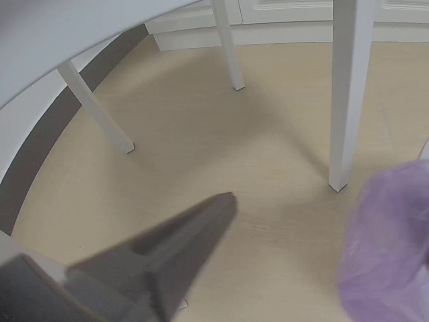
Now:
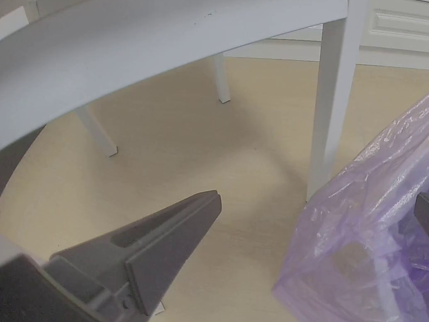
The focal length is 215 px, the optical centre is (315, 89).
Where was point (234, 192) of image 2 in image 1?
[254, 180]
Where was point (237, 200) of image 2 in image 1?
[257, 188]
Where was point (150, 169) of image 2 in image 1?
[168, 162]
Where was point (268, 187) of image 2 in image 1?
[289, 171]
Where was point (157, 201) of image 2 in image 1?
[176, 194]
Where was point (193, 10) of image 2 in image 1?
out of view
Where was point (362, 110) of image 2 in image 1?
[382, 87]
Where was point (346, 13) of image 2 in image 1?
out of view
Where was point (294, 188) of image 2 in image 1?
[316, 171]
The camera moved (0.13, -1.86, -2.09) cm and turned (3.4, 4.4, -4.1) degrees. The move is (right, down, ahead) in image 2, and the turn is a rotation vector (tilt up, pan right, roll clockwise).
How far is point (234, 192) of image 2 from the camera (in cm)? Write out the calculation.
Same point in image 1: (254, 180)
Lens distortion: too large to triangulate
Depth ≈ 37.4 cm
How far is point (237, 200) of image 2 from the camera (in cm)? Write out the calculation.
Same point in image 1: (257, 188)
Lens distortion: too large to triangulate
Depth ≈ 36.3 cm
